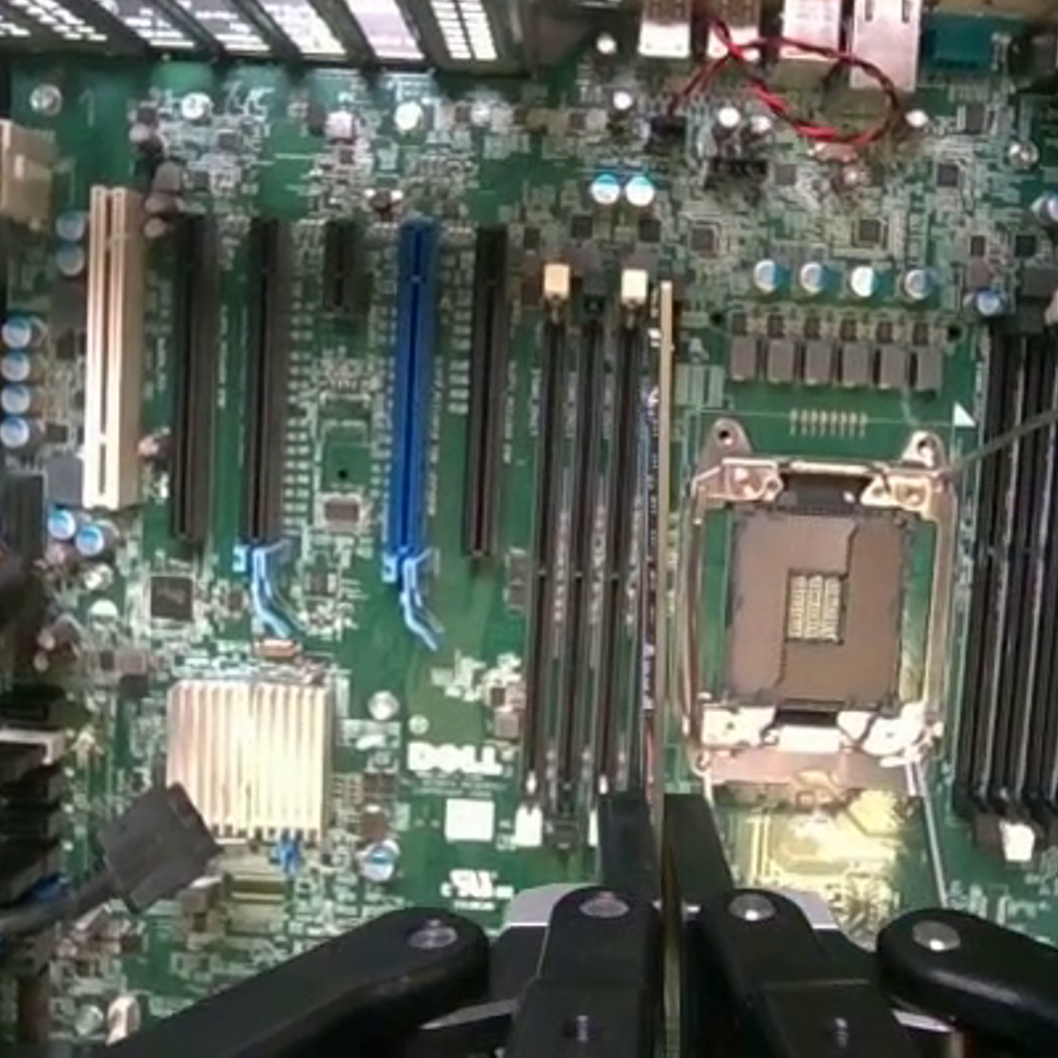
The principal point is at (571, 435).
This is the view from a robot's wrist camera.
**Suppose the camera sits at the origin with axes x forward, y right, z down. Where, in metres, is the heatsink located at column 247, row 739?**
0.290, -0.091, 0.085

